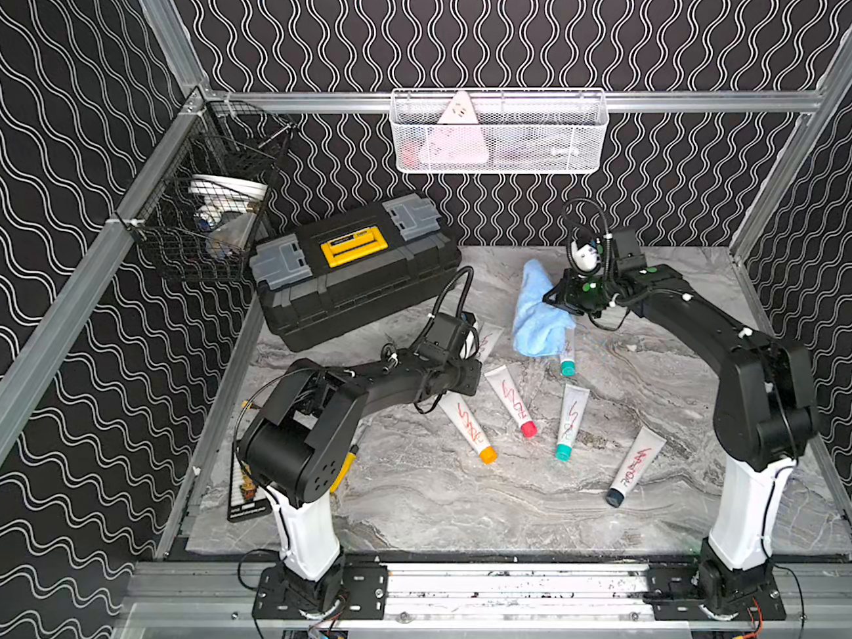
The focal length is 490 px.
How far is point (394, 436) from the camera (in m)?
0.92
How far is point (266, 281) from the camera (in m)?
0.93
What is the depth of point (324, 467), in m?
0.50
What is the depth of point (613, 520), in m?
0.83
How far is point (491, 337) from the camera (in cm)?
104.7
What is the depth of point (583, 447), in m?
0.91
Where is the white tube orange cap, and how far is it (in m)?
(455, 404), 0.947 m
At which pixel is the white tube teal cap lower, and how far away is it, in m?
(574, 402), 0.953 m
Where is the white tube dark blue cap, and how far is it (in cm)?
(650, 443), 91.2 cm
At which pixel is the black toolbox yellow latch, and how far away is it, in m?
(356, 270), 0.963 m
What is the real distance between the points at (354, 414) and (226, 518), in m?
0.49
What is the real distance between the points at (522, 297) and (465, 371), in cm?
19.5
